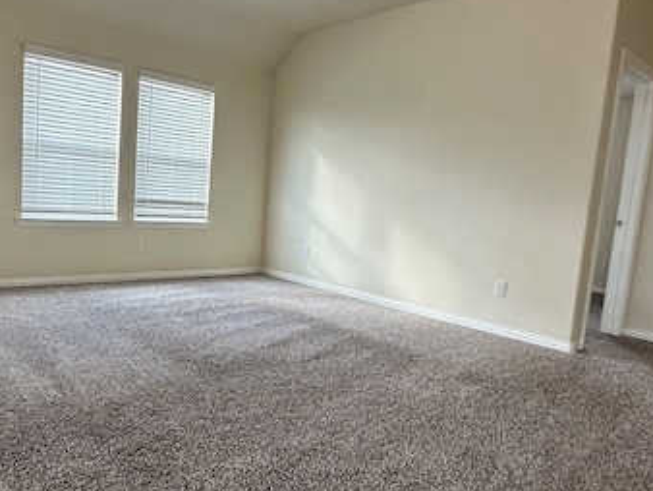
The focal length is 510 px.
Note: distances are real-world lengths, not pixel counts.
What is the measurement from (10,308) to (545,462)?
3429 millimetres

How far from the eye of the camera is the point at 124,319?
347cm

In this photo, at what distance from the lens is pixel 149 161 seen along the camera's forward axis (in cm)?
496

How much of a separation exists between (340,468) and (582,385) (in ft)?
6.06

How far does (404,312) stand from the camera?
469 cm

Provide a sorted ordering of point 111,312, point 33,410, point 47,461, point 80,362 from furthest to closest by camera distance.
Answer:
point 111,312, point 80,362, point 33,410, point 47,461

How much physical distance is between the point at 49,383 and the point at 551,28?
3950 mm

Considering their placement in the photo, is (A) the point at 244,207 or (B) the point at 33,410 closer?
(B) the point at 33,410

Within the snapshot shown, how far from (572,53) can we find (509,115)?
21.7 inches

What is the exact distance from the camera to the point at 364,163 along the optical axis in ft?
16.6

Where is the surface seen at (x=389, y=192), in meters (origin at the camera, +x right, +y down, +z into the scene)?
(0.52, -0.49, 4.89)

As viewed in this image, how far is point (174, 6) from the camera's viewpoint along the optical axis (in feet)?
14.8

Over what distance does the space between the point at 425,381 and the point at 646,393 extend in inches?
48.5

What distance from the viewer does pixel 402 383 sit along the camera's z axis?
283 cm

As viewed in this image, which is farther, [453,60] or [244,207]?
[244,207]

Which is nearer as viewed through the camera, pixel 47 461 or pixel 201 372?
pixel 47 461

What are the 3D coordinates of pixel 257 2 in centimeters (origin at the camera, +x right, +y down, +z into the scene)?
(-67, -220, 461)

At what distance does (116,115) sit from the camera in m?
4.66

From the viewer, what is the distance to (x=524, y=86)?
4.05 metres

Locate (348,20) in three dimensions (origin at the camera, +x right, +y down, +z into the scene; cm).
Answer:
(16, -220, 510)

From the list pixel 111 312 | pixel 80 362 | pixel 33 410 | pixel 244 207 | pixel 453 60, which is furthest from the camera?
pixel 244 207

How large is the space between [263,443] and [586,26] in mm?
3426

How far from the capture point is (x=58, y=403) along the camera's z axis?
81.1 inches
